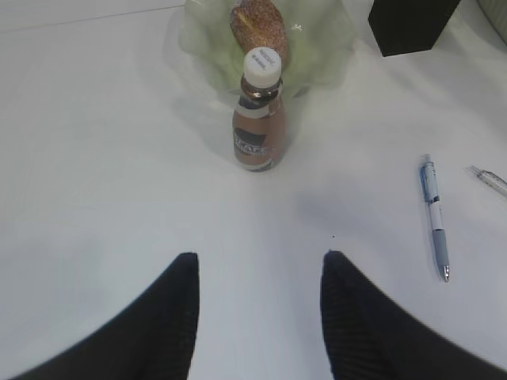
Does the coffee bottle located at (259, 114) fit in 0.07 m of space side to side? Yep.
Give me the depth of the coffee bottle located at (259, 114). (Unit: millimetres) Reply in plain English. From the viewpoint of this photo, the coffee bottle located at (259, 114) is 365 mm away.
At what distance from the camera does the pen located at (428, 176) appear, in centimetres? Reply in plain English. Relative to the camera, the pen located at (428, 176) sits at a depth of 45.6 cm.
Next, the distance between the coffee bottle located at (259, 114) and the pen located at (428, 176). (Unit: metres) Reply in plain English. The estimated distance from the pen located at (428, 176) to the coffee bottle located at (259, 114) is 0.226 m.
